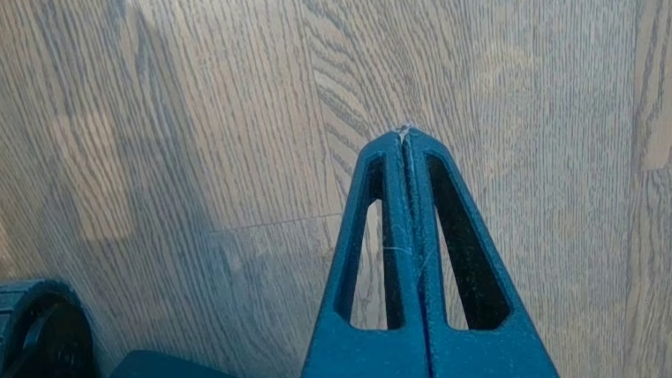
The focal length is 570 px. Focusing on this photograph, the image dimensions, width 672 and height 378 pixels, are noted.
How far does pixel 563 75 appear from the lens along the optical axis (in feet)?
1.44

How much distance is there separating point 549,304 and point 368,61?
0.29m

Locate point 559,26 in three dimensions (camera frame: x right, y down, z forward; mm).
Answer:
(171, -124, 424)

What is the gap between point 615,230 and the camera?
495mm

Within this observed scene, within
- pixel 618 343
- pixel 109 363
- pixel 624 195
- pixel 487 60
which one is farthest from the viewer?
pixel 109 363

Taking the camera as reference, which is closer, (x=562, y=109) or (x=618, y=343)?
(x=562, y=109)

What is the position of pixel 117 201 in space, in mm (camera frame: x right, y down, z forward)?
(-196, 12, 519)

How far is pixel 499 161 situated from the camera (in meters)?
0.47

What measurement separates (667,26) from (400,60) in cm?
20.5

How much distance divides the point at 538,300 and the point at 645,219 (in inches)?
4.77

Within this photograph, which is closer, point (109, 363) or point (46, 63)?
point (46, 63)

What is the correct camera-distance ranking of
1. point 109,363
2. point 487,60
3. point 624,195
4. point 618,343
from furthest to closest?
1. point 109,363
2. point 618,343
3. point 624,195
4. point 487,60

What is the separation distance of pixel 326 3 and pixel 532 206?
24.6 cm

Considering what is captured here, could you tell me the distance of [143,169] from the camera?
1.648 ft

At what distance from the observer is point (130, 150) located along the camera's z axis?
1.626ft

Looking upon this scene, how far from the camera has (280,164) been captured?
0.49 m

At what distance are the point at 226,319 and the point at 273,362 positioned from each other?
0.225ft

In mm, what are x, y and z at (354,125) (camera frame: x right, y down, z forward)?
(16, -52, 471)

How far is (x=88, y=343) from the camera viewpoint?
0.57 m

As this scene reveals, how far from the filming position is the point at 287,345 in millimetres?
576

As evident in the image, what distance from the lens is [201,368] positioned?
554 millimetres

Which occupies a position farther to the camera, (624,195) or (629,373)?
(629,373)

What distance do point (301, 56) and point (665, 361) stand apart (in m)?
0.46
